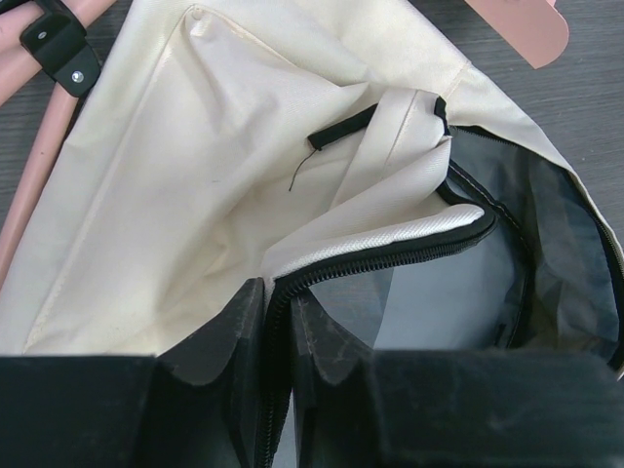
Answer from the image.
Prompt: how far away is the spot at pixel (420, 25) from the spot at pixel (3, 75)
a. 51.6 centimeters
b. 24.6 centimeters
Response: b.

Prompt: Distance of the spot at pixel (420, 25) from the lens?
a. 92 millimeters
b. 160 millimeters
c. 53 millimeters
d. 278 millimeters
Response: d.

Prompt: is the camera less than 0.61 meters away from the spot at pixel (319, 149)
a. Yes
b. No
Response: a.

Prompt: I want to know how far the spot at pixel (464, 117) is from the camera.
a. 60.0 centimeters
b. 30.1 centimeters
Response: b.

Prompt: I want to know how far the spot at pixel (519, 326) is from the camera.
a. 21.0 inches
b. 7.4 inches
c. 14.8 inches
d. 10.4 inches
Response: c.

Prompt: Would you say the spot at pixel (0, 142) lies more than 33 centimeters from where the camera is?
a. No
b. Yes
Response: a.

